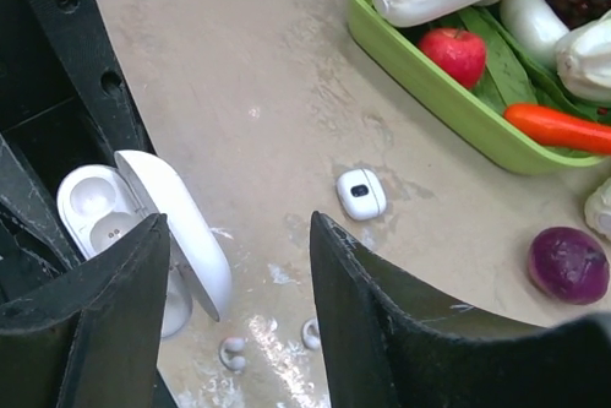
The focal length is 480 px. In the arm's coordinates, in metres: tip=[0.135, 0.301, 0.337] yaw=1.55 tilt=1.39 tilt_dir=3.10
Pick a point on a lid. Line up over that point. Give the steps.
Lid: pixel (157, 185)
Going straight down, the gripper lands at: (209, 363)
Offset right in the picture ≈ -0.026 m
Offset up in the picture ≈ 0.011 m
Picture right, in the arm's axes = (cos(yaw), sin(yaw)) = (cos(1.55), sin(1.55)) = (0.021, 1.000)
Picture up, in the arm's axes = (-sin(yaw), cos(yaw)) = (-1.000, 0.021)
Move = offset right * picture right + offset up * picture up = -0.026 * (0.021, 1.000) + 0.011 * (-1.000, 0.021) = (-0.012, -0.026) m
New position = tip + move = (0.135, 0.301) + (-0.012, -0.026) = (0.123, 0.275) m
Distance to move = sqrt((-0.012)^2 + (-0.026)^2) = 0.029 m
Lined up before moving (within 0.02 m)? 0.029 >= 0.02, so no
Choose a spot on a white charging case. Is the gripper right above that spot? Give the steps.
White charging case: pixel (103, 200)
Going straight down, the gripper lands at: (209, 363)
Offset right in the picture ≈ -0.045 m
Offset up in the picture ≈ 0.012 m
Picture right, in the arm's axes = (cos(yaw), sin(yaw)) = (cos(1.55), sin(1.55)) = (0.021, 1.000)
Picture up, in the arm's axes = (-sin(yaw), cos(yaw)) = (-1.000, 0.021)
Move = offset right * picture right + offset up * picture up = -0.045 * (0.021, 1.000) + 0.012 * (-1.000, 0.021) = (-0.013, -0.045) m
New position = tip + move = (0.135, 0.301) + (-0.013, -0.045) = (0.122, 0.256) m
Distance to move = sqrt((-0.013)^2 + (-0.045)^2) = 0.047 m
Lined up (within 0.02 m)? 0.047 >= 0.02, so no
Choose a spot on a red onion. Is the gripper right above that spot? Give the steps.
Red onion: pixel (568, 261)
Going straight down, the gripper lands at: (209, 363)
Offset right in the picture ≈ 0.336 m
Offset up in the picture ≈ 0.087 m
Picture right, in the arm's axes = (cos(yaw), sin(yaw)) = (cos(1.55), sin(1.55)) = (0.021, 1.000)
Picture up, in the arm's axes = (-sin(yaw), cos(yaw)) = (-1.000, 0.021)
Move = offset right * picture right + offset up * picture up = 0.336 * (0.021, 1.000) + 0.087 * (-1.000, 0.021) = (-0.080, 0.338) m
New position = tip + move = (0.135, 0.301) + (-0.080, 0.338) = (0.055, 0.639) m
Distance to move = sqrt((-0.080)^2 + 0.338^2) = 0.347 m
Lined up (within 0.02 m)? 0.347 >= 0.02, so no
